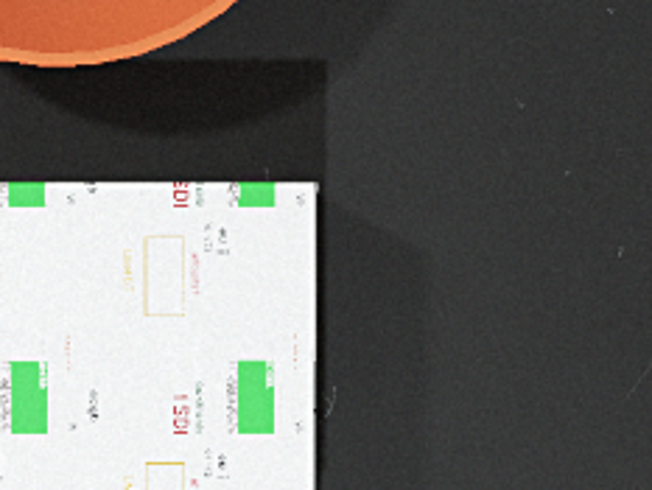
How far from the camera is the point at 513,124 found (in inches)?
12.22

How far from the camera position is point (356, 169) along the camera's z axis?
305 millimetres

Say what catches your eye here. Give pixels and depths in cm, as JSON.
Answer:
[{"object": "box", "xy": [90, 401], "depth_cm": 26.4}]

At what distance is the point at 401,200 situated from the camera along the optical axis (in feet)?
1.007

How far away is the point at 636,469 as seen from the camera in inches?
12.54

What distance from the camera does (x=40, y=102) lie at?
292mm

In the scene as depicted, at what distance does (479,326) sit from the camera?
31.1cm

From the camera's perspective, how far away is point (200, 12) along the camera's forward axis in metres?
0.271

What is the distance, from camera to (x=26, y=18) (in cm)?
27.7
